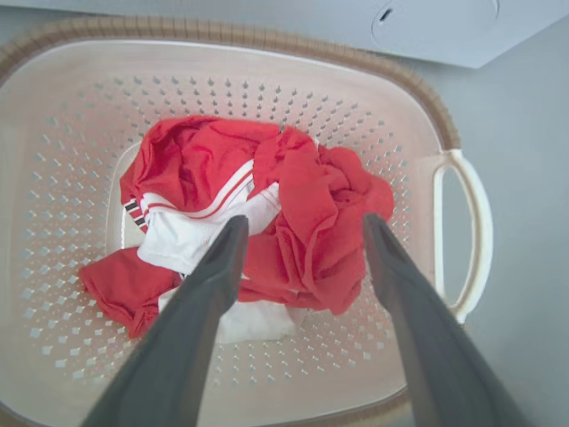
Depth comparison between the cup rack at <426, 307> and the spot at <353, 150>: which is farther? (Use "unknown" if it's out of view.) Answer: unknown
Between the spot at <240, 401> and the spot at <521, 114>, what's closest to the camera? Answer: The spot at <240, 401>.
How far is the basket at <267, 44> from where the picture was taken? (Use "unknown" if it's out of view.) Answer: Roughly 0.19 m.
Work out how far the spot at <272, 245> is from the clothes at <201, 160>. (Use "unknown" if it's out of view.) Answer: Roughly 0.10 m.
